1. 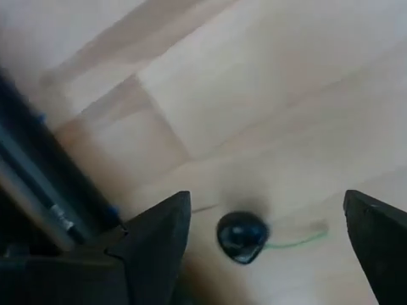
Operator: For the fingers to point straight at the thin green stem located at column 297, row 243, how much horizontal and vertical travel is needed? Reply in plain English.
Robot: Shift it 2 cm right and 4 cm down.
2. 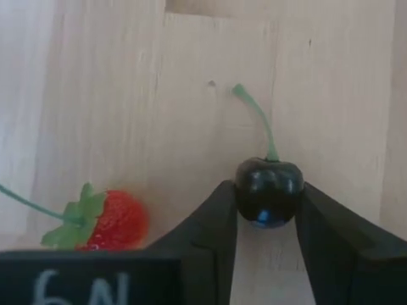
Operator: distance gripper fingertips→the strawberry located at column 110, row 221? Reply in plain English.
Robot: 6 cm away.
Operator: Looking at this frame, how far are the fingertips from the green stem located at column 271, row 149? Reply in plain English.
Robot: I'd put it at 2 cm.
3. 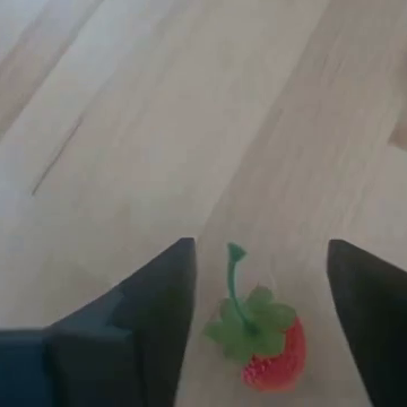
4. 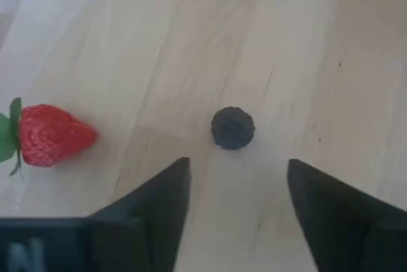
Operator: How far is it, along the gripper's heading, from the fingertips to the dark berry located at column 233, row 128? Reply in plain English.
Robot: 2 cm from the fingertips.
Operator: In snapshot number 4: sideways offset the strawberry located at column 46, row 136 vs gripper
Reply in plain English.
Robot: Something like 9 cm left.
